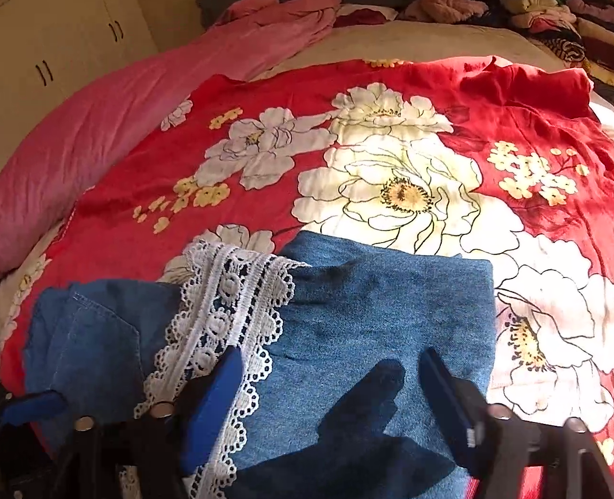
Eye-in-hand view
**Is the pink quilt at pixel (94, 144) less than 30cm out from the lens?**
No.

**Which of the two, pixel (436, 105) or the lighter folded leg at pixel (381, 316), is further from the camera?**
Pixel (436, 105), by depth.

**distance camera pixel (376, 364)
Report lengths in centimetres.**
It's about 11.9cm away.

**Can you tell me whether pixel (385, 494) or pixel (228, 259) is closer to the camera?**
pixel (385, 494)

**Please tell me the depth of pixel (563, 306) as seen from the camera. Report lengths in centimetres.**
Its depth is about 11.8cm.

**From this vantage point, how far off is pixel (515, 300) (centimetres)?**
Pixel (515, 300) sits about 13.1cm away.

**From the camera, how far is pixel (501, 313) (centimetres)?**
Pixel (501, 313) sits about 13.0cm away.

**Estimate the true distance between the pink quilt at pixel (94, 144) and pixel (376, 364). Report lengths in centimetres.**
My estimate is 64.0cm.

